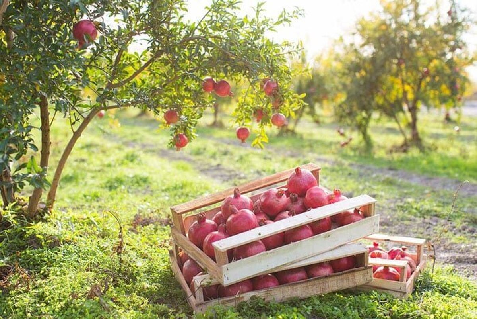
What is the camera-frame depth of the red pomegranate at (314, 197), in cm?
412.5
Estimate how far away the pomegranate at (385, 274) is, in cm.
423.0
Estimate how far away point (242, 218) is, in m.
3.844
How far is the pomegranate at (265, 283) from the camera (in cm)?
380.1
